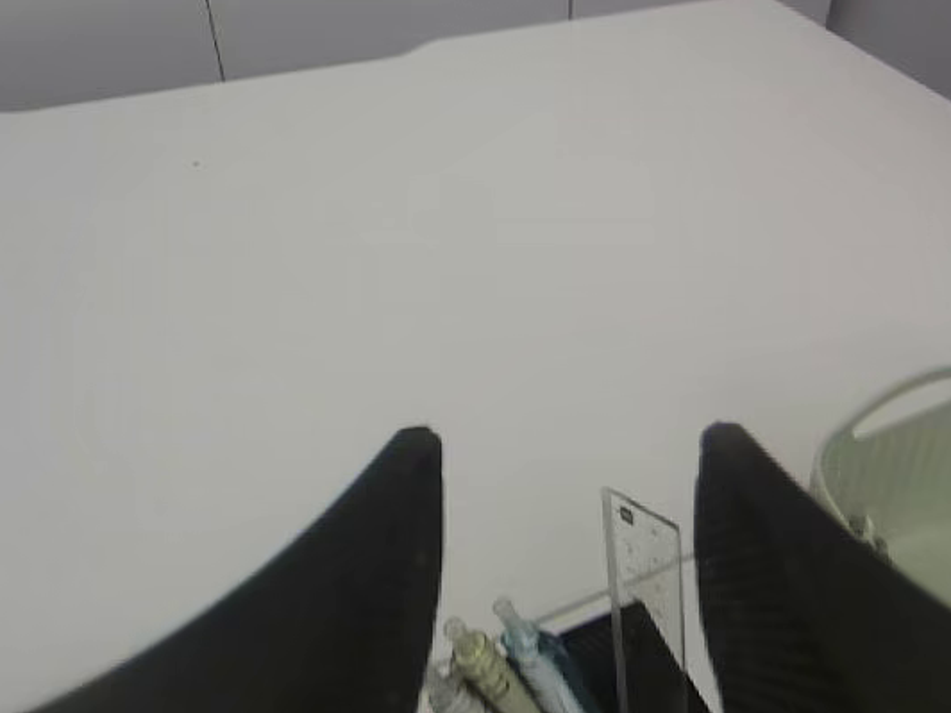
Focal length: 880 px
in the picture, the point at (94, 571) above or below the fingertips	below
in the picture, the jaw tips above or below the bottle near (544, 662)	above
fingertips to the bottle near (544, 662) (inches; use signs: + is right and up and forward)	[-0.2, -4.9, +3.6]
